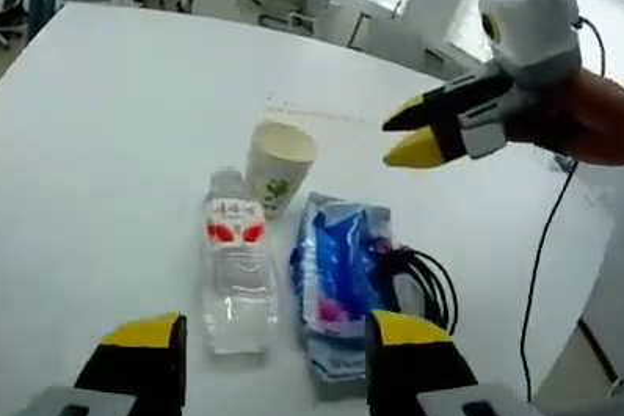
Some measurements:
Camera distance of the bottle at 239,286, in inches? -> About 9.4 inches.
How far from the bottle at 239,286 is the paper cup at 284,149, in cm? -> About 13.5 centimetres.
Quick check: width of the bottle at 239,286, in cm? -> About 5.3 centimetres.
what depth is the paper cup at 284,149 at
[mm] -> About 314 millimetres.
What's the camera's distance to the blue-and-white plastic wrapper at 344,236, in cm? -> About 31.2 centimetres.
